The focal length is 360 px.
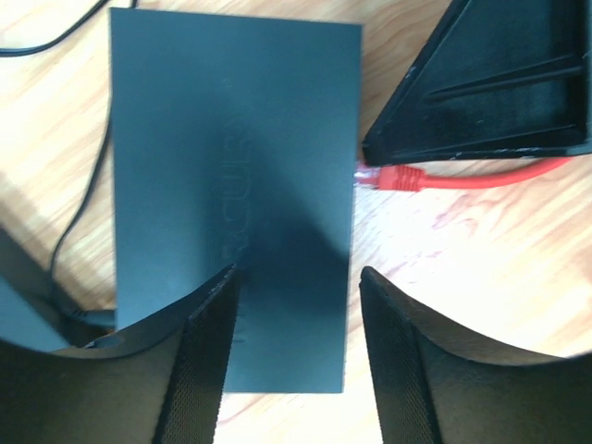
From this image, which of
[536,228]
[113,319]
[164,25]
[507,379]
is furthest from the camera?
[536,228]

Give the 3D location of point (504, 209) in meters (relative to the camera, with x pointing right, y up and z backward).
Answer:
(0.102, 0.008, -0.181)

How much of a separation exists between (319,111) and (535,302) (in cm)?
15.0

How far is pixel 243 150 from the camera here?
5.73 inches

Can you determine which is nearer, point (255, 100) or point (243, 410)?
point (255, 100)

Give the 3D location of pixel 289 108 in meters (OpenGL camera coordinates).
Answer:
(-0.005, 0.046, -0.145)

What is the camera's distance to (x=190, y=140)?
144 mm

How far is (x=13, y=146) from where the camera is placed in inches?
6.48

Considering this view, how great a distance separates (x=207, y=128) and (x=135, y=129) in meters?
0.028

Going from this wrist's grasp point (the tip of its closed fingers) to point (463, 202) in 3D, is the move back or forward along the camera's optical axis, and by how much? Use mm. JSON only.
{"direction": "forward", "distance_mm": 30}

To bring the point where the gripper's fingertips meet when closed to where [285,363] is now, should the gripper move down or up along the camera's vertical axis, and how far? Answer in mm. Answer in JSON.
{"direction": "down", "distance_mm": 41}

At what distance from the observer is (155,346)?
67 mm

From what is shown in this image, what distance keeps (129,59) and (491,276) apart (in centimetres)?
19.3

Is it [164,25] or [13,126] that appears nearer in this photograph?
[164,25]

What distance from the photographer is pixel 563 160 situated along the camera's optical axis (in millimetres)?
176

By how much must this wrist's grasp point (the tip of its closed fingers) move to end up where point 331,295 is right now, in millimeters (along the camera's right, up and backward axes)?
(14, -10, -6)

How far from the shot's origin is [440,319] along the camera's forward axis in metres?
0.090

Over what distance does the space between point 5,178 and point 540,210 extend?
10.26 inches

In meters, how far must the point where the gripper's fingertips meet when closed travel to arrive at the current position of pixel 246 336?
0.036

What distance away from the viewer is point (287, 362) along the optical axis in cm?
15.8

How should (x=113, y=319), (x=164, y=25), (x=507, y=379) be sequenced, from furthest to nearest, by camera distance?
(x=113, y=319), (x=164, y=25), (x=507, y=379)

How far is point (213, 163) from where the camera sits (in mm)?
146

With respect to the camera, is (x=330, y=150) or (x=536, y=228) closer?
(x=330, y=150)

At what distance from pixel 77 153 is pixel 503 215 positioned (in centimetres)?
20.9

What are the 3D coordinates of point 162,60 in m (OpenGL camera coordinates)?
(-0.054, 0.064, -0.139)

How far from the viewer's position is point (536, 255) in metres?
0.185
